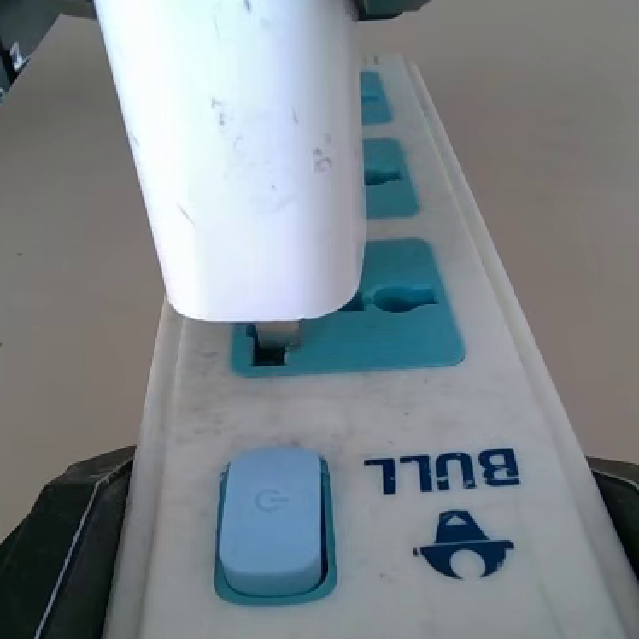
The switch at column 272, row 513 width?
~1.1 centimetres.
